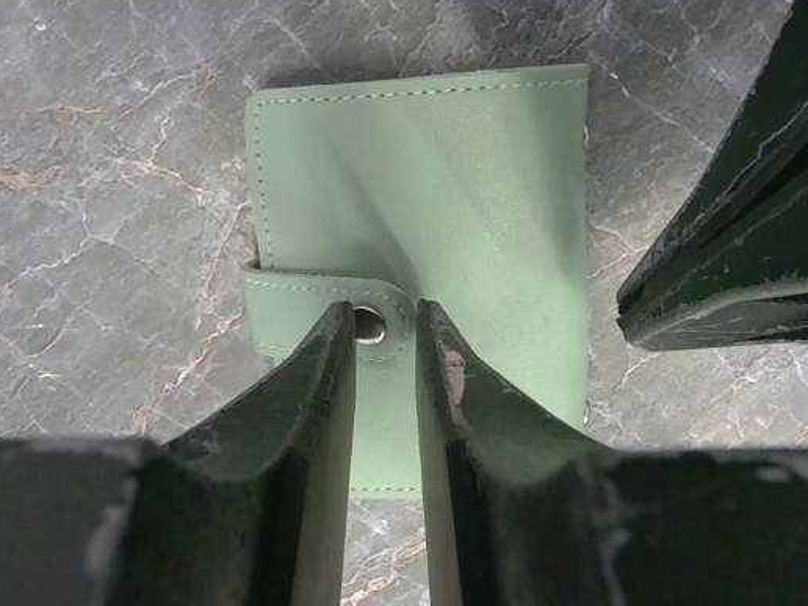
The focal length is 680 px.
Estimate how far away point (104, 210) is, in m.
0.17
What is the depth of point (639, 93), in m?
0.16
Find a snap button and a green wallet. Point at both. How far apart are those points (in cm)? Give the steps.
Snap button: at (370, 324), depth ≈ 15.7 cm
Green wallet: at (417, 183), depth ≈ 15.0 cm
Offset in the image plane ≈ 3.4 cm
Depth offset = 15.7 - 15.0 = 0.7 cm
Total distance = sqrt(offset in the image plane^2 + depth offset^2) = sqrt(3.4^2 + 0.7^2) = 3.5 cm
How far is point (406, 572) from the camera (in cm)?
20.2
